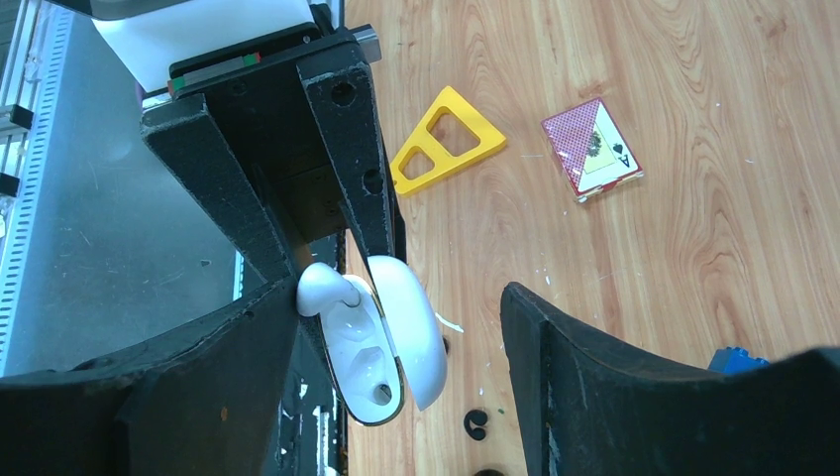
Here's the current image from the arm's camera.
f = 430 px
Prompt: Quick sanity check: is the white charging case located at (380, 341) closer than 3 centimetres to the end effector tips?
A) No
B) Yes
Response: B)

